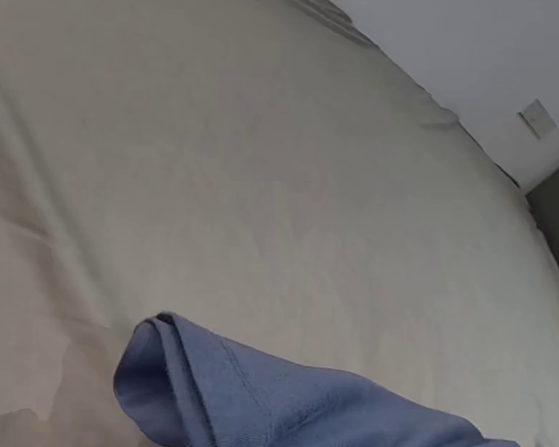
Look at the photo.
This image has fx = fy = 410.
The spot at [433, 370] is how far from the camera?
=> 355 mm.
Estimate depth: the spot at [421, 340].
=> 370 mm.
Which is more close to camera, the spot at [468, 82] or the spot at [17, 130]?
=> The spot at [17, 130].
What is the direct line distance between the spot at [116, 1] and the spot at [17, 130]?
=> 268 mm.
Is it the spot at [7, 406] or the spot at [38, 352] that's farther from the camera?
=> The spot at [38, 352].
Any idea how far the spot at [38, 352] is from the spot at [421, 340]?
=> 332 mm.
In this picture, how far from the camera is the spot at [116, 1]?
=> 401 mm.
